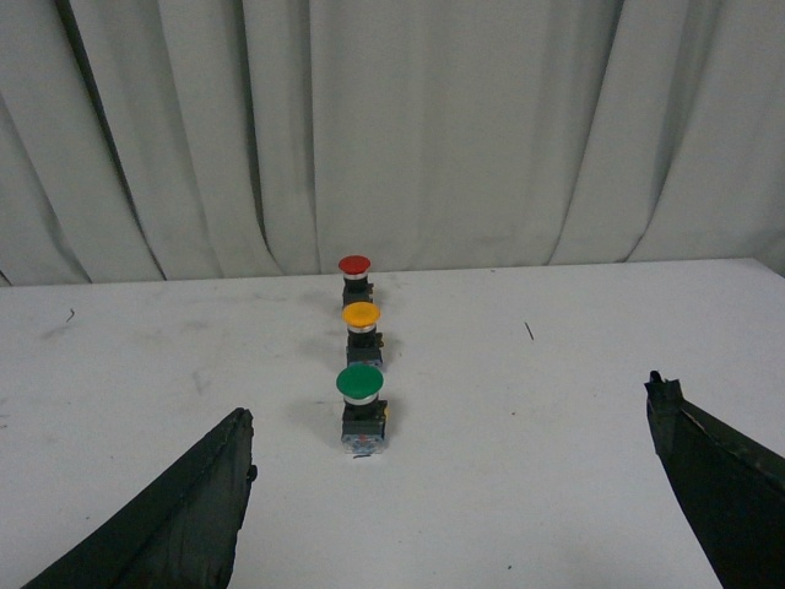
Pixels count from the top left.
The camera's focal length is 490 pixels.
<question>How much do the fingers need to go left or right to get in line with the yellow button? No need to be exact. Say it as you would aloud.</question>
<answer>four centimetres to the left</answer>
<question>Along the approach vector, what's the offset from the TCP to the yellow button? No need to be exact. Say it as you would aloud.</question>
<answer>thirty-three centimetres</answer>
